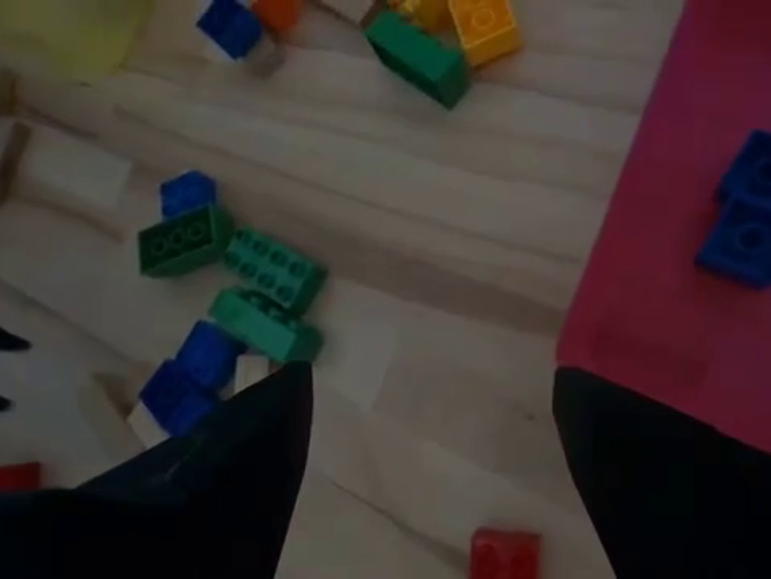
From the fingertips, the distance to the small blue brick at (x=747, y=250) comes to 8.0 inches.
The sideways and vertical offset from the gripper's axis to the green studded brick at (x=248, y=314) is 3.8 inches left and 2.6 inches down.
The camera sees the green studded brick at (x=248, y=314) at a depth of 12.2 inches.
